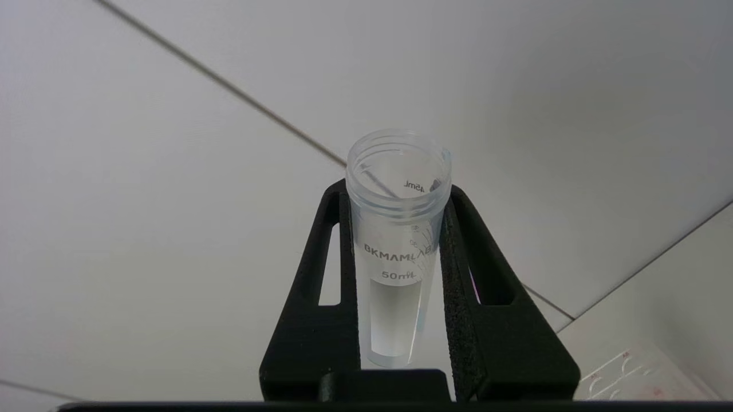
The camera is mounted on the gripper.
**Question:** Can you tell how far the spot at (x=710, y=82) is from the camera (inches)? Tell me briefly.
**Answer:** About 12.6 inches from the camera.

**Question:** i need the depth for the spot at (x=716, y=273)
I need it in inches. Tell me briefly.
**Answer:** Approximately 15.4 inches.

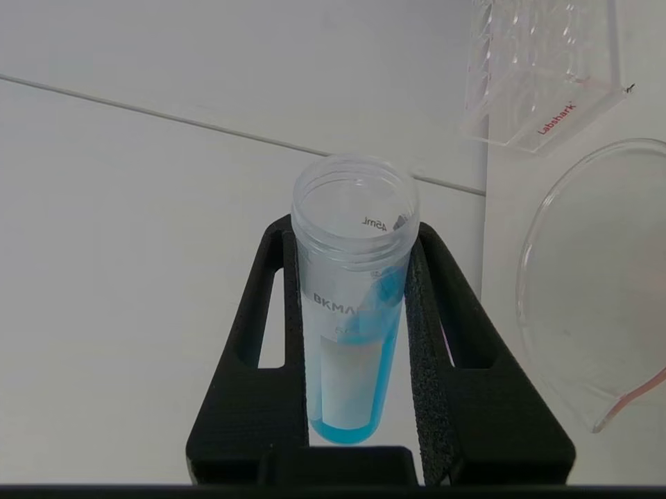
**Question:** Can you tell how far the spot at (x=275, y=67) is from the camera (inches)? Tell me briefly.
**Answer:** About 17.4 inches from the camera.

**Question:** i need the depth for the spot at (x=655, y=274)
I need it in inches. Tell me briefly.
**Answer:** Approximately 10.6 inches.

